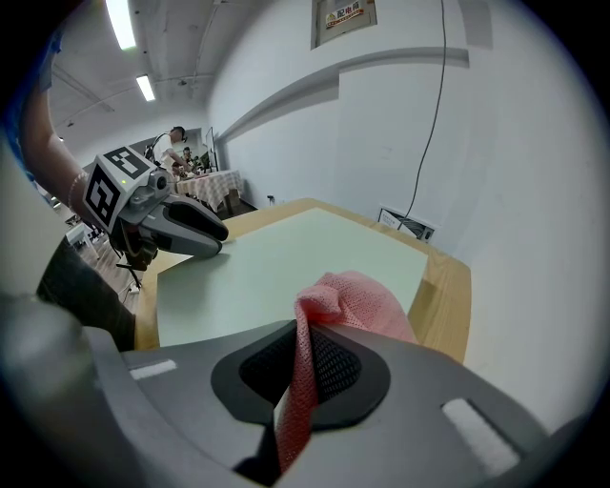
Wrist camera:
Now find how far the board @ (285, 263) is from the cloth @ (358, 295). No need to be exact.
92 millimetres.
Estimate how far from the lens the point at (288, 294) is. No need to be exact.
140 millimetres.
Does the point at (339, 313) or the point at (370, 178) sit farther from the camera?
The point at (370, 178).
How far does the point at (315, 196) sit from the point at (208, 215)? No need to be exact.
1105 millimetres.
How much more distant from the viewpoint is the point at (208, 215) than the cloth @ (358, 295)? No need to be exact.
72 millimetres.
